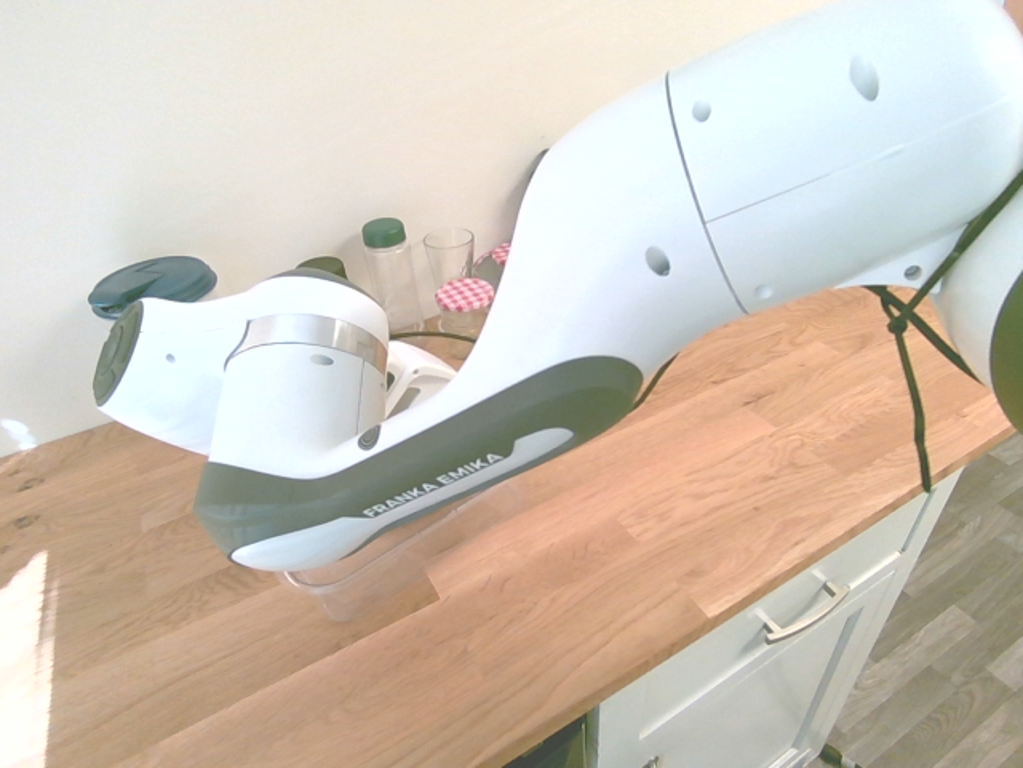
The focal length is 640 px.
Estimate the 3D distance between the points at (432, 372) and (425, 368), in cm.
0.9
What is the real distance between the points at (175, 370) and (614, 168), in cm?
28.1
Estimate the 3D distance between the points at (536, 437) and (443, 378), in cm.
28.7
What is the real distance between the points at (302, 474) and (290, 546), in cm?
4.1
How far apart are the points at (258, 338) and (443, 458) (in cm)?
15.3
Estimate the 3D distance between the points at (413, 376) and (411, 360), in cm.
1.7
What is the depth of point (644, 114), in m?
0.239
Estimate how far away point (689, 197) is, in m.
0.238
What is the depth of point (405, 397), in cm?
54.0
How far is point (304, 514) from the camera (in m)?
0.314
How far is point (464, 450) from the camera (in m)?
0.276
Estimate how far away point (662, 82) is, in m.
0.250
